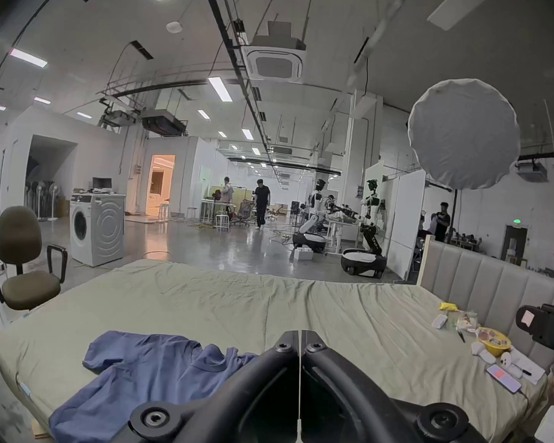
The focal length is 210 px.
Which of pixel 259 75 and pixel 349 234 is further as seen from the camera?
pixel 349 234

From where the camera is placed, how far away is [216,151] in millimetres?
7953

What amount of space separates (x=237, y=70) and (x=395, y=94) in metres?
4.89

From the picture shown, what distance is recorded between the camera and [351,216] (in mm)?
2991

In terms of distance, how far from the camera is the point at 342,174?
632.6 centimetres

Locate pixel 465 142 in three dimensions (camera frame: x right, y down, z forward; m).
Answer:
(1.209, -0.564, 0.932)

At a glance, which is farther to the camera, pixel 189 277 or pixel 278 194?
pixel 278 194

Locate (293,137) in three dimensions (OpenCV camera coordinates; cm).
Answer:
(62.9, -354.7, 830.6)

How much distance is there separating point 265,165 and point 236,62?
14.805 ft

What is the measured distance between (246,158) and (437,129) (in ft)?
24.15

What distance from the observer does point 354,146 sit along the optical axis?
5997 mm

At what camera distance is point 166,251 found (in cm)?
318.3

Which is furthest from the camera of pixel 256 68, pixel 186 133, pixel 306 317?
pixel 186 133

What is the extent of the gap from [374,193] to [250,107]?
4.42 metres

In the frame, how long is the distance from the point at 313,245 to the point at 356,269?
55.39 inches

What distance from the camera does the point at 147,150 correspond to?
266.90 inches

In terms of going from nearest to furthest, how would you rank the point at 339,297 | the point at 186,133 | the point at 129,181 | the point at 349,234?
the point at 339,297 → the point at 349,234 → the point at 129,181 → the point at 186,133

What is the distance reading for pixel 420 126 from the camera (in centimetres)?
108.7

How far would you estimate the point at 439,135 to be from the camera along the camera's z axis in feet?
3.38

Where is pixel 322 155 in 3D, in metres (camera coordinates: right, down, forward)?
(1.735, -2.593, 7.778)

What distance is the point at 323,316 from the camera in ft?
2.58

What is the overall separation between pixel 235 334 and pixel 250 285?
443 millimetres

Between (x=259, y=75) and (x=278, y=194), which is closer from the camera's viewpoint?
(x=259, y=75)
